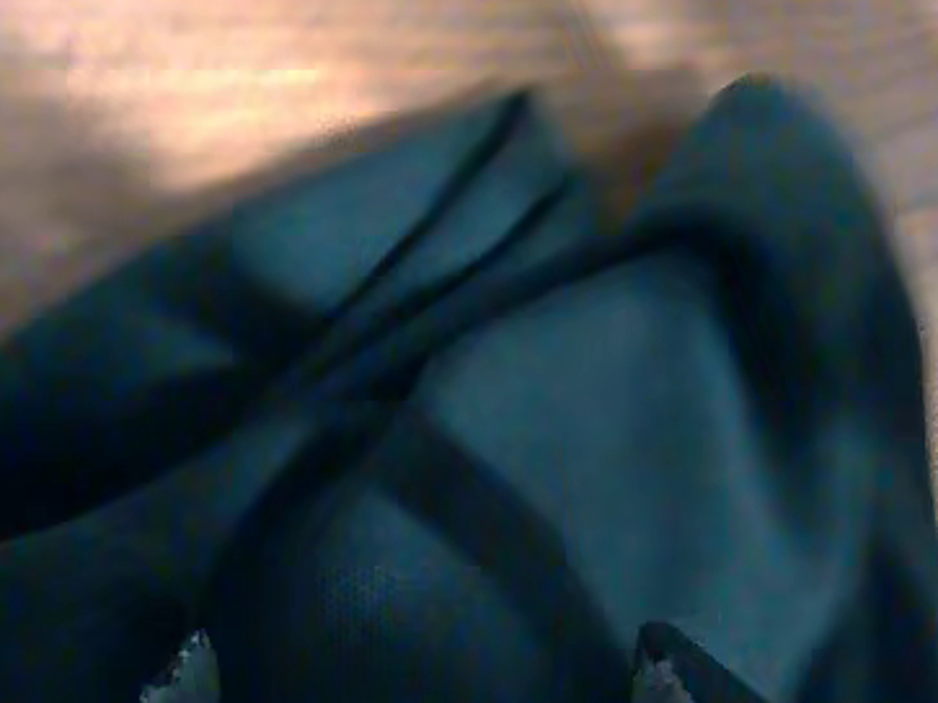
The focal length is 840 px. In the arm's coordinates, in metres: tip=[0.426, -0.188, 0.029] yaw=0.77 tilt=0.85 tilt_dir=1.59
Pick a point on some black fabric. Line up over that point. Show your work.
Black fabric: pixel (430, 432)
Where the gripper would land: (258, 627)
Gap right in the image ≈ 0.030 m
Gap up in the image ≈ 0.029 m
Image right, in the arm's axes = (cos(yaw), sin(yaw)) = (cos(0.77), sin(0.77)) = (0.718, 0.696)
Image up, in the arm's axes = (-sin(yaw), cos(yaw)) = (-0.696, 0.718)
Move = gap right × image right + gap up × image up = 0.030 × (0.718, 0.696) + 0.029 × (-0.696, 0.718) = (0.001, 0.042) m
New position = tip + move = (0.426, -0.188) + (0.001, 0.042) = (0.427, -0.146) m
Distance to move = √(0.001² + 0.042²) = 0.042 m
Already lined up (within 0.02 m)? 0.042 ≥ 0.02, so no
